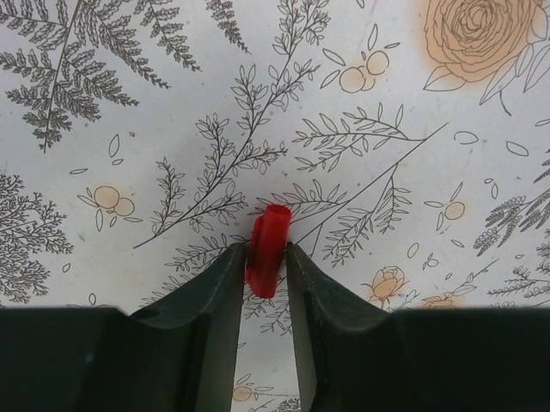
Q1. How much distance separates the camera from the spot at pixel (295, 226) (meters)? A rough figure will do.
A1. 0.15

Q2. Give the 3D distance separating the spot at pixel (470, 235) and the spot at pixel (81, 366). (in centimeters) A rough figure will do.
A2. 17

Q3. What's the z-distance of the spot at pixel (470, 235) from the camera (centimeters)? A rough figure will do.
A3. 16

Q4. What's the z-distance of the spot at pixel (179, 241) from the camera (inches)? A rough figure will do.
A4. 6

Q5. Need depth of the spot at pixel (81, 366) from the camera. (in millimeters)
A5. 31

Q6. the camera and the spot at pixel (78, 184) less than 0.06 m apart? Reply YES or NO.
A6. NO

